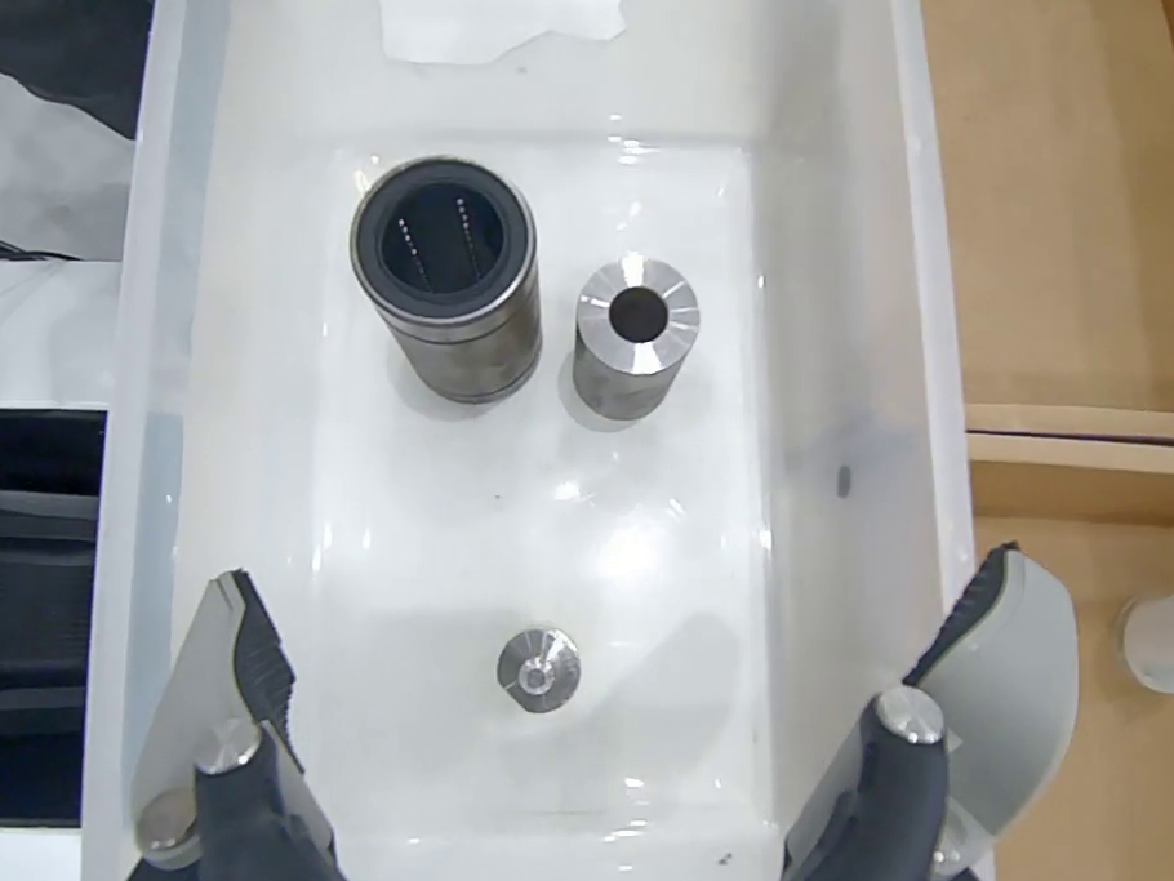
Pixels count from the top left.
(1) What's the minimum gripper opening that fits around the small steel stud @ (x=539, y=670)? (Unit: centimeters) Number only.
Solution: 2.4
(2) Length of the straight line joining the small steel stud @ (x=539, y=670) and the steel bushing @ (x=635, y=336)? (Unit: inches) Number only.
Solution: 4.2
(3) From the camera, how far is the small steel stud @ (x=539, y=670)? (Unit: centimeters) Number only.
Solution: 17.9
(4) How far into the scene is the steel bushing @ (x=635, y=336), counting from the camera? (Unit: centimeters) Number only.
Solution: 19.5
